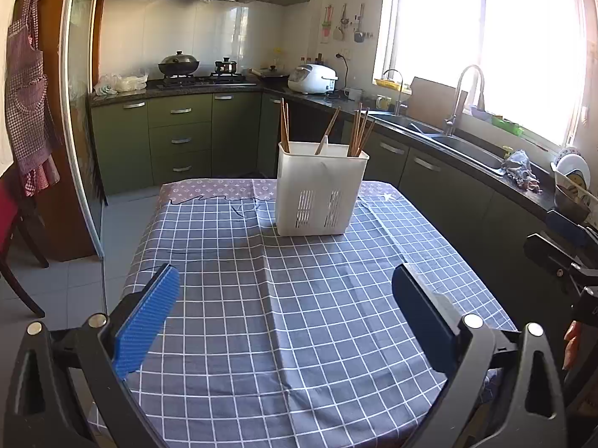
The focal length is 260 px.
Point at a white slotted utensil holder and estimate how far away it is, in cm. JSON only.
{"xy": [319, 191], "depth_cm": 42.3}
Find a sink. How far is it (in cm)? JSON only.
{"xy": [456, 143], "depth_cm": 113.1}
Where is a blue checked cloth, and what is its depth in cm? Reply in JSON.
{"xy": [287, 298], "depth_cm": 34.1}
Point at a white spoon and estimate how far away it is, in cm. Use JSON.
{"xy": [323, 145], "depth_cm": 44.2}
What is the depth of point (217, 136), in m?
1.891
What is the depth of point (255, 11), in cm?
200.4
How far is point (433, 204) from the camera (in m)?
0.928
